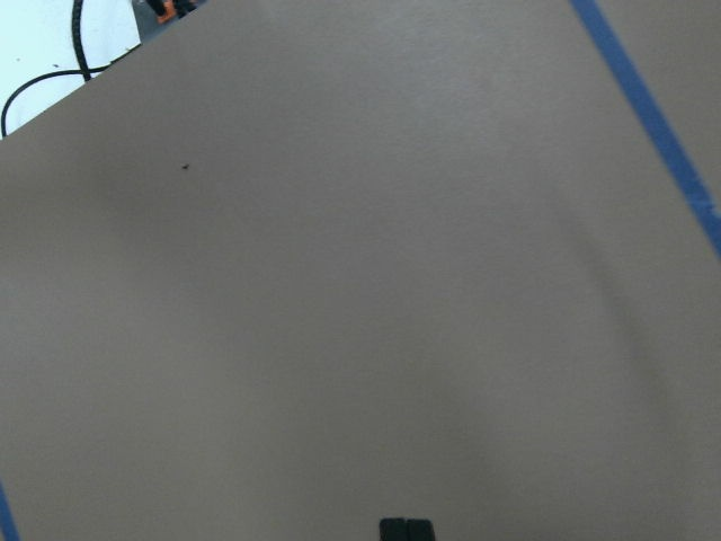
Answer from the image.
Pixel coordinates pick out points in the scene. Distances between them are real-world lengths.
Question: What's the as-the-crow-flies distance from pixel x=631, y=316 to pixel x=656, y=325?
Answer: 0.011 m

Question: what's the real distance pixel x=563, y=213 to pixel x=615, y=112
Answer: 0.053 m

Question: Which sits further from the lens, pixel x=615, y=112 or pixel x=186, y=53?
Answer: pixel x=186, y=53

Question: Let me check the distance from pixel x=336, y=46 to pixel x=78, y=395.
Answer: 0.240 m

Question: Distance from camera to pixel x=336, y=46: does it exceed 0.4 m? (Y/N)
Answer: N

Question: What is the depth value of pixel x=631, y=316?
Answer: 0.237 m

